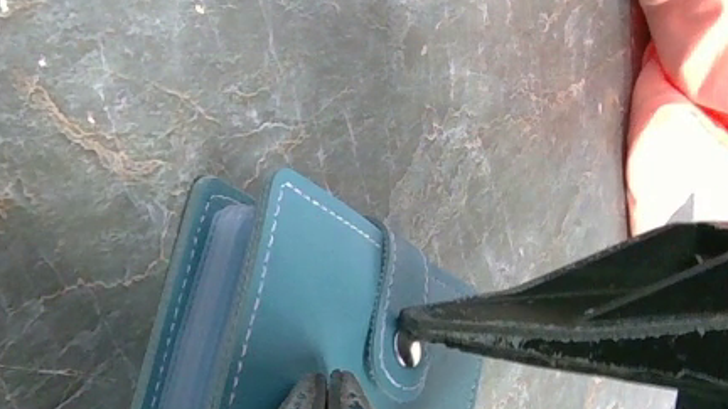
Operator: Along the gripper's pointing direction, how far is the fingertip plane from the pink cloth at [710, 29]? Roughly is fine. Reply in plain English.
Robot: About 0.26m along the axis.
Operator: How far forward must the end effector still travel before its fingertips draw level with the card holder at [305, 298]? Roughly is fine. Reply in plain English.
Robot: About 0.01m, forward only.
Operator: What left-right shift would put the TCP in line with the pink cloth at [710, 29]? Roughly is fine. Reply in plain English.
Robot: 0.20m to the right, approximately.
